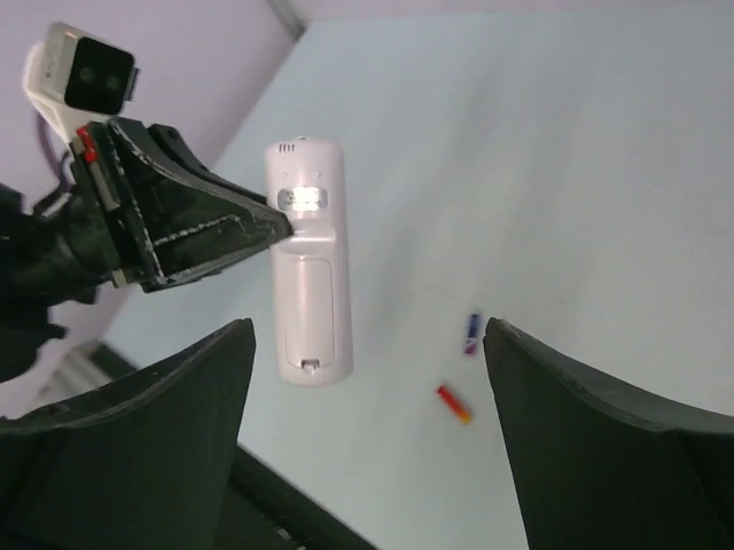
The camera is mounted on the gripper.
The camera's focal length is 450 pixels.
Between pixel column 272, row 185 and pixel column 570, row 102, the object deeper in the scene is pixel column 570, row 102.
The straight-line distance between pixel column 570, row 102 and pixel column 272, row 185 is 17.0 inches.
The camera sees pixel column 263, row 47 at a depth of 33.6 inches.
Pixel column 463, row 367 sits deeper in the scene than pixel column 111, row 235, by 7.7 inches.
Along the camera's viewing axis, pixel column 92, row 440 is 2.5 inches out.
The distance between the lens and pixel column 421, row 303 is 19.7 inches.
